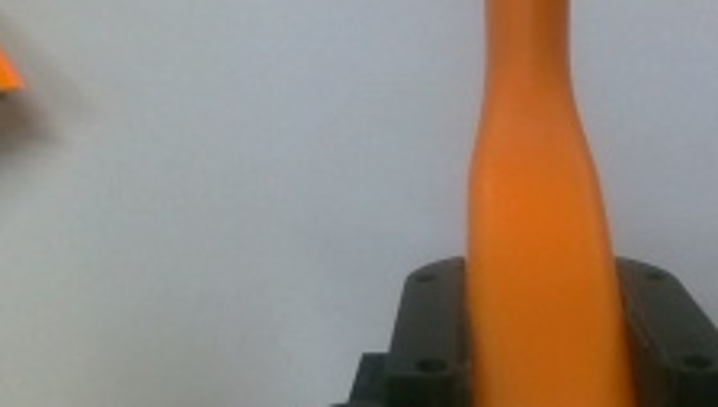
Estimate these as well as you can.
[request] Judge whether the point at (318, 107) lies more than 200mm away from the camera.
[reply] yep
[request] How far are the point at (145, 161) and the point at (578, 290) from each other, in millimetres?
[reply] Looks like 225mm.
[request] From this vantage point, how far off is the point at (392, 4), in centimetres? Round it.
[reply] Looks like 33cm.
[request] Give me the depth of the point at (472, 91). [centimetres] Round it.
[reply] The depth is 28cm.
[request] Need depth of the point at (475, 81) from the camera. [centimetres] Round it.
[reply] Close to 28cm.
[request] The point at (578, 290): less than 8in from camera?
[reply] yep
